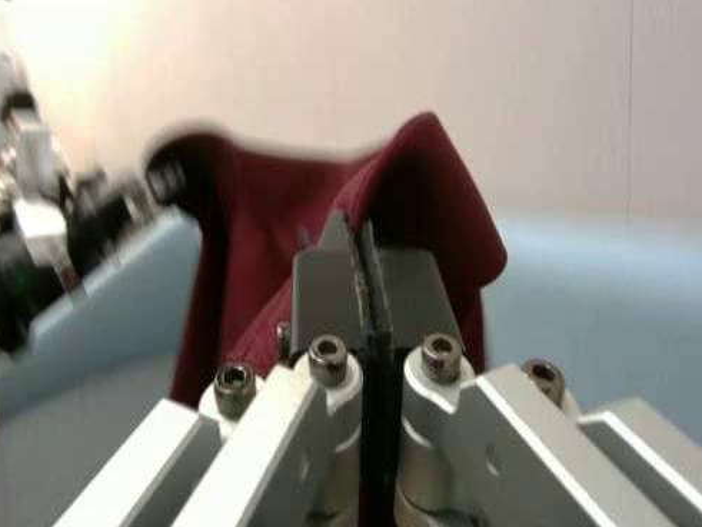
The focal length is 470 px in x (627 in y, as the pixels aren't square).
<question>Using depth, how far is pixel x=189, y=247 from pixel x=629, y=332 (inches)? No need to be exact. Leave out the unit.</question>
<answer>46</answer>
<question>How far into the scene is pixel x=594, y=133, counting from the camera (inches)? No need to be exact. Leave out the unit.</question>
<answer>26</answer>
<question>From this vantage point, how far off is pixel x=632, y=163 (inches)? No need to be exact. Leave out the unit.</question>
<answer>25</answer>
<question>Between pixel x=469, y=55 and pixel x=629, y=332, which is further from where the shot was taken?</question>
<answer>pixel x=469, y=55</answer>
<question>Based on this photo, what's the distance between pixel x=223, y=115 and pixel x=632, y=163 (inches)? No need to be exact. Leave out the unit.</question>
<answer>46</answer>
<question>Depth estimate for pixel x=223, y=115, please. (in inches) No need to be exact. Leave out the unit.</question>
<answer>58</answer>
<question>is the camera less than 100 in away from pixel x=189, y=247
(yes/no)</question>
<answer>yes</answer>
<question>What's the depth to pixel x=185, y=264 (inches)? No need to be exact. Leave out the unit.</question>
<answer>54</answer>
